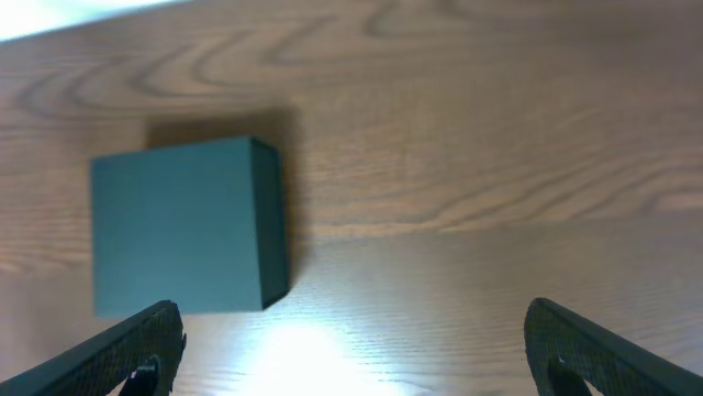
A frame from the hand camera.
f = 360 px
In this image, is the spot at pixel [475, 345] over 30 centimeters away from the camera? (yes/no) Yes
In this image, is the spot at pixel [679, 338] over 20 centimeters away from the camera? (yes/no) Yes
In this image, is the spot at pixel [213, 245] over 21 centimeters away from the camera? (yes/no) Yes
In this image, is the spot at pixel [667, 151] over 20 centimeters away from the camera? (yes/no) Yes
In this image, is the spot at pixel [620, 348] over 9 centimeters away from the camera? (yes/no) No
